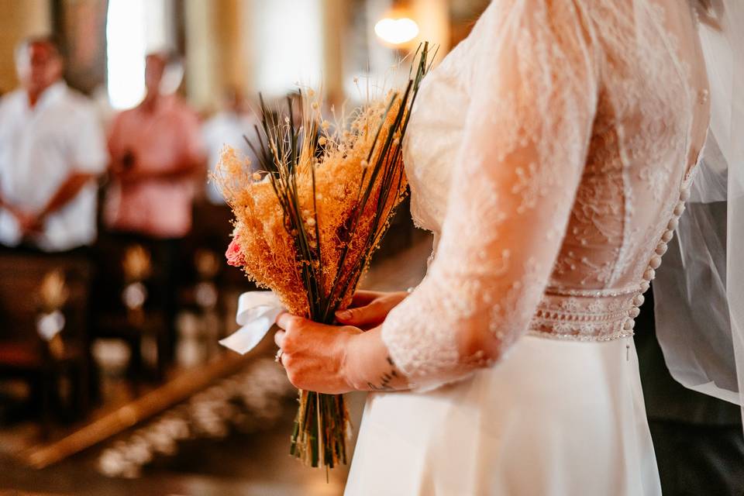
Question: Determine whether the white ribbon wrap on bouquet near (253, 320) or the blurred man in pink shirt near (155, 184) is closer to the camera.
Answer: the white ribbon wrap on bouquet

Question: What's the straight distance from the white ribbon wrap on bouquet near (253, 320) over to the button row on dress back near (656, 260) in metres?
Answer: 0.54 metres

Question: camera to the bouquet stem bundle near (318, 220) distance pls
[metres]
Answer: 1.47 metres

